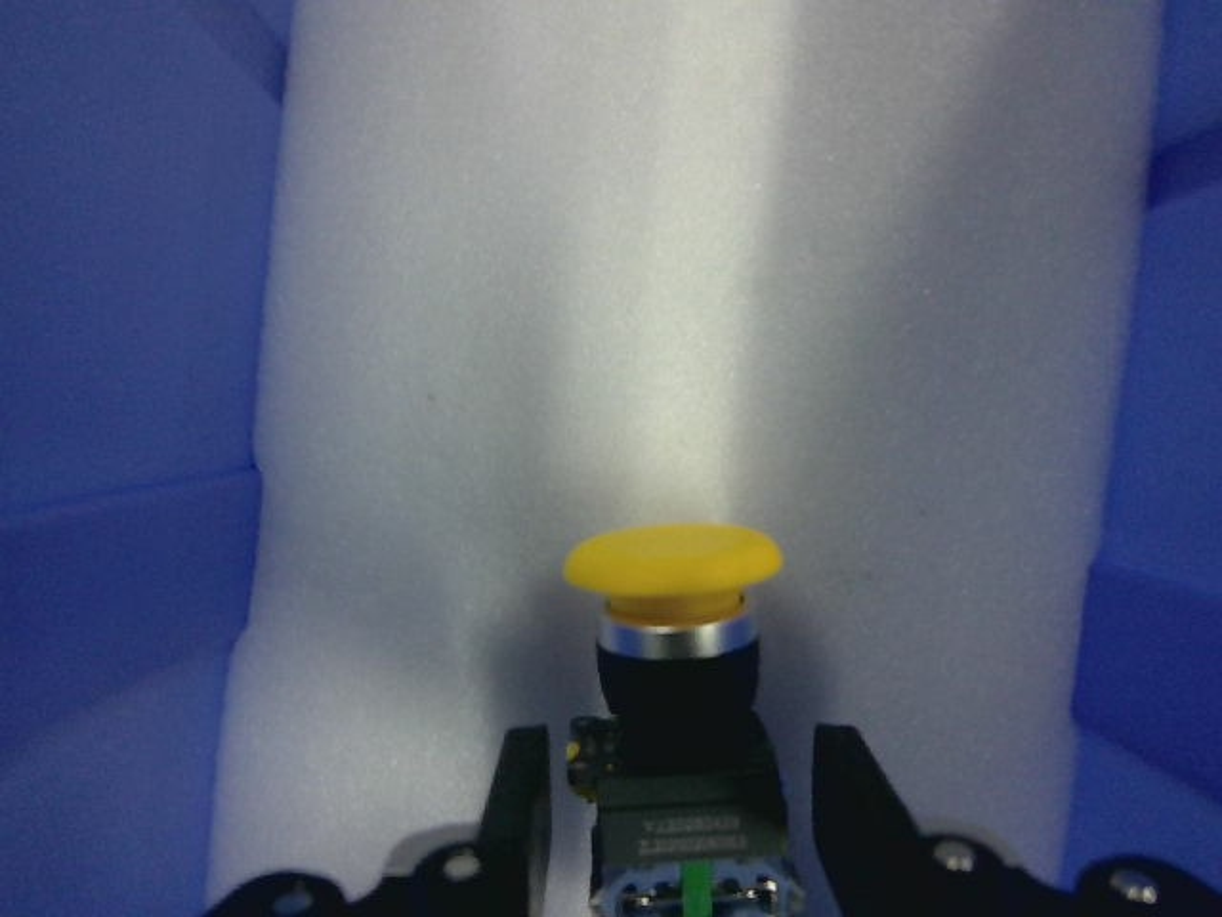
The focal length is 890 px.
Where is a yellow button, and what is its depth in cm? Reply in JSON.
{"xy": [663, 574], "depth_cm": 15.4}
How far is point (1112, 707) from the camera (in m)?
0.17
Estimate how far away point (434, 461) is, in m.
0.18
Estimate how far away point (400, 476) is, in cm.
18.0
